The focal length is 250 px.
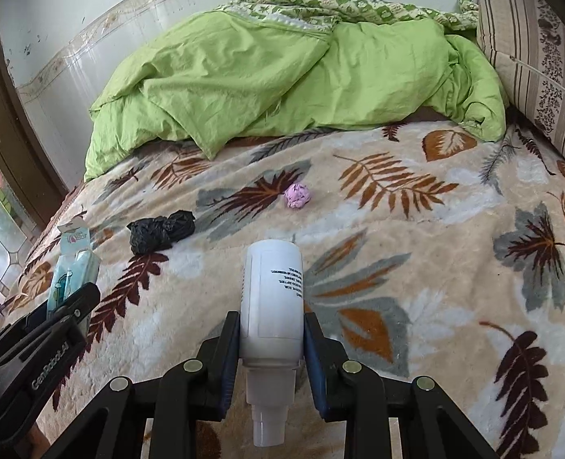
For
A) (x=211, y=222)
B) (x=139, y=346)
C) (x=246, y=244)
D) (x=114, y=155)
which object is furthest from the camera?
(x=114, y=155)

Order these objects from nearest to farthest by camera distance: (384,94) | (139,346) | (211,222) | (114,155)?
(139,346) → (211,222) → (384,94) → (114,155)

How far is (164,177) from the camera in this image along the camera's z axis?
410mm

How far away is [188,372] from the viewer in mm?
68

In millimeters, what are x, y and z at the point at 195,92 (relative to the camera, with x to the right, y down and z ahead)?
(-153, -255, 388)

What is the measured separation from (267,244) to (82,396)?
22.4 cm

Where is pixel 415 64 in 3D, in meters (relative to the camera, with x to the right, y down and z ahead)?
(0.259, -0.325, 0.352)

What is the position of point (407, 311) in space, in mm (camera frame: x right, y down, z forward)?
(93, 58, 160)

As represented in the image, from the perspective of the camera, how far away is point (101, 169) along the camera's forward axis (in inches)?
20.57

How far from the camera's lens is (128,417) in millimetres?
47

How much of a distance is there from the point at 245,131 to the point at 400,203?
1.014ft

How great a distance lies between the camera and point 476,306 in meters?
0.144

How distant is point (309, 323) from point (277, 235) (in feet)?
0.486

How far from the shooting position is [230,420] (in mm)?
123

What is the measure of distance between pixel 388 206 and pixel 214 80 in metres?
0.356

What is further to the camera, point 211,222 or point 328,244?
point 211,222

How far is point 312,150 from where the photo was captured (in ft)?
1.238

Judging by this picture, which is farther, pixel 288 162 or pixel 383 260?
pixel 288 162

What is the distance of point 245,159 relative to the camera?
1.280 feet

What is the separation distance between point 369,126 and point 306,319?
0.416 m

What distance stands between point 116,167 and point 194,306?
20.84 inches

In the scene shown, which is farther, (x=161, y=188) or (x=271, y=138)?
(x=271, y=138)

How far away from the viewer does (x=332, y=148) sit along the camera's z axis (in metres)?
0.373
